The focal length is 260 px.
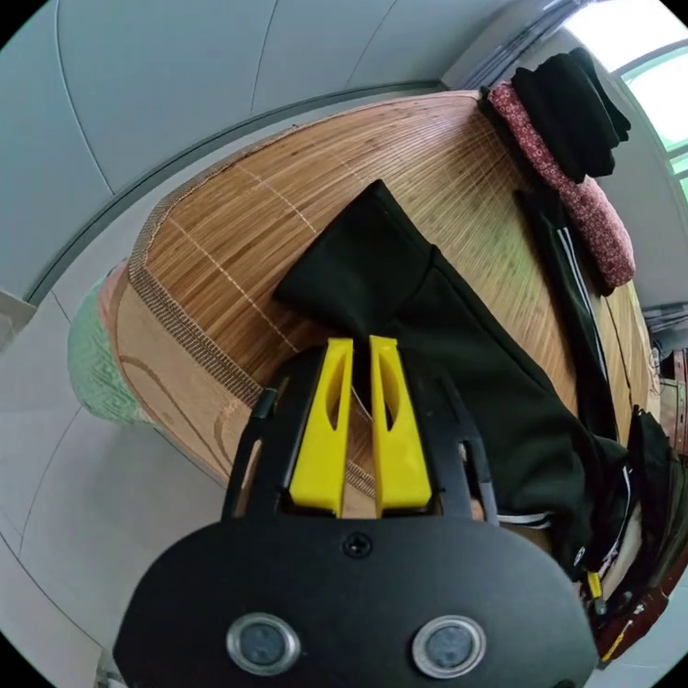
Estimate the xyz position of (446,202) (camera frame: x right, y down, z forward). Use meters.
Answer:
(0.136, -0.192, 0.302)

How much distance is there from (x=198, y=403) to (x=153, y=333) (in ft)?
0.250

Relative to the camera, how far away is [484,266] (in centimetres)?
33.7

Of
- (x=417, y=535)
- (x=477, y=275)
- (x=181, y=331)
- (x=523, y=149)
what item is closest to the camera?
(x=417, y=535)

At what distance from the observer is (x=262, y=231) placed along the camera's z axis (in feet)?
0.624

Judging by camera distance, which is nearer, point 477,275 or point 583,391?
point 477,275

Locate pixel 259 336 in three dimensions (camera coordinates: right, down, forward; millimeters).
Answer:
(-64, -6, 189)

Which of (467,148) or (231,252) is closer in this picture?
(231,252)

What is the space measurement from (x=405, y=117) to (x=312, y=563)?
18.18 inches

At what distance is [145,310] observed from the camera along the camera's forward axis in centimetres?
15.8

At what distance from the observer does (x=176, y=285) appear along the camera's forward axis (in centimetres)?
16.2

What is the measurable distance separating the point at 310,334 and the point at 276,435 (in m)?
0.136

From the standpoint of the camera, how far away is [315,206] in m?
0.211

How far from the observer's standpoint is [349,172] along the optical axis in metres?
0.230

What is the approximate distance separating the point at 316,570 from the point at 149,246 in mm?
223

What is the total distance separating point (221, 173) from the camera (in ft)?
0.615

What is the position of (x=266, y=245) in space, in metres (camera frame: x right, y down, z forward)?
(-0.062, -0.077, 0.191)

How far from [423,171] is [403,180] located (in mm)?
48

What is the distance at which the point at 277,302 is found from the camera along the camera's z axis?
7.59 inches

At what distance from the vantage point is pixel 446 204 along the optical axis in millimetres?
302

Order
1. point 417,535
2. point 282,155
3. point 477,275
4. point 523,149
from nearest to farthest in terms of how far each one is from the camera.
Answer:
point 417,535
point 282,155
point 477,275
point 523,149

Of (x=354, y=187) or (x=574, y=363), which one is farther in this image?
(x=574, y=363)

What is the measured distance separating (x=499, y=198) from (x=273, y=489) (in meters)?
0.550
